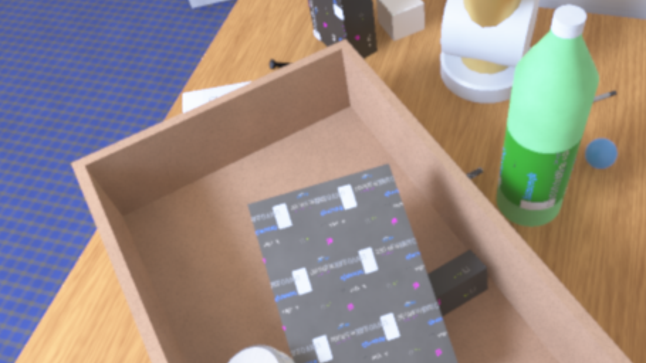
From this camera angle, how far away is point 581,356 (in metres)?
0.628

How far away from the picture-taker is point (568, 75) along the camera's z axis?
608 millimetres

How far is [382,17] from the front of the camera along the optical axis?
1062mm

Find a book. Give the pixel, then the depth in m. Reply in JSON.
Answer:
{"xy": [351, 291], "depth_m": 0.669}

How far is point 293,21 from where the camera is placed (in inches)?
44.20

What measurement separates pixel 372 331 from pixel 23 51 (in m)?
2.374

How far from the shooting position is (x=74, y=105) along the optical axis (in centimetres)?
235.9

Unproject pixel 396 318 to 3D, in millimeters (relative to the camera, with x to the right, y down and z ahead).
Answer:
(80, 148, 661)

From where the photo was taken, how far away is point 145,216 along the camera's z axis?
0.905 metres

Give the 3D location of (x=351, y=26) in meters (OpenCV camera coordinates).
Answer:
(0.046, -0.241, 0.975)

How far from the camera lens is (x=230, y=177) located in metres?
0.925

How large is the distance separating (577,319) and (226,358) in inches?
16.15

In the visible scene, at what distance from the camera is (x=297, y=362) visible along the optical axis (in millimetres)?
649

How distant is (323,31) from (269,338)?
20.89 inches
